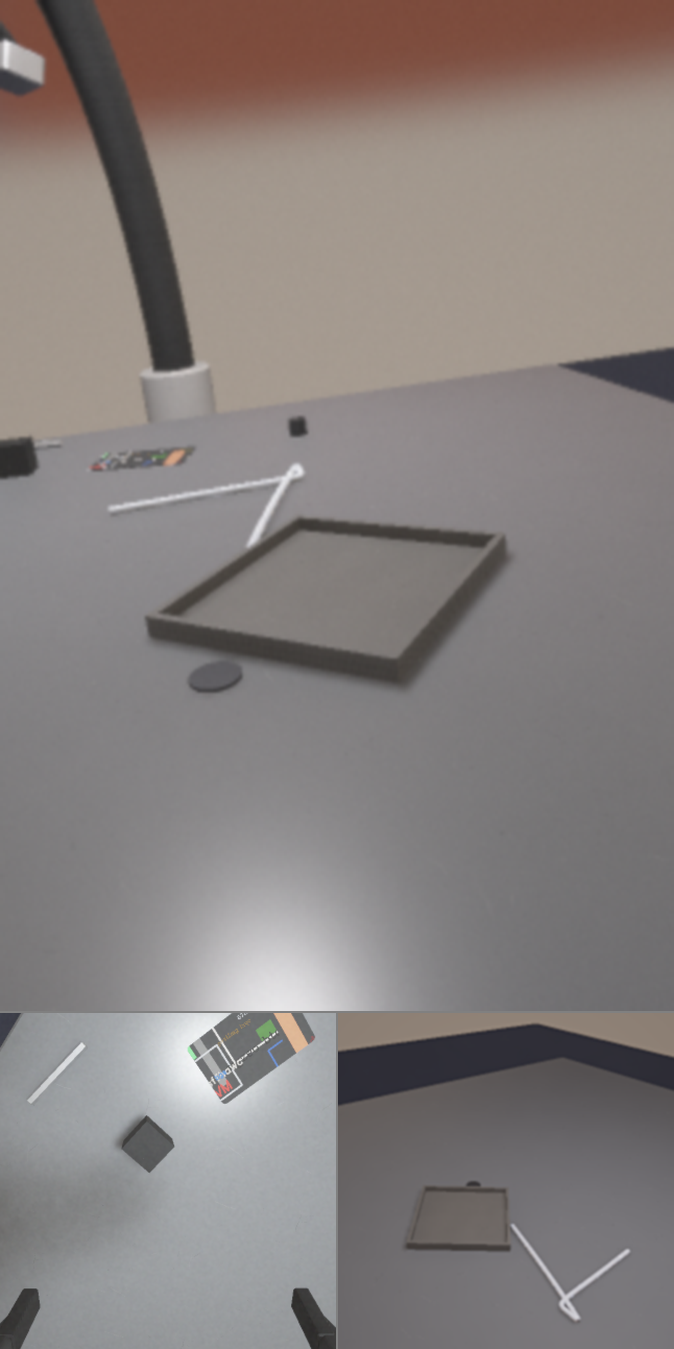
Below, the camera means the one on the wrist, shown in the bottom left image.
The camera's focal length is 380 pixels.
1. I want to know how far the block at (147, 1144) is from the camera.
28.9cm
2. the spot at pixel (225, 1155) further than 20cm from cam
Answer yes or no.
yes
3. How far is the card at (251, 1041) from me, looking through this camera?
29.6cm
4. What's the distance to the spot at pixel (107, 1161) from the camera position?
32.1cm
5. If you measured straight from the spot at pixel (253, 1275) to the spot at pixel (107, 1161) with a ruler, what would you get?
17.6cm
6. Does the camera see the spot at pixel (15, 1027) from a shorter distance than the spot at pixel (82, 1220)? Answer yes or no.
yes
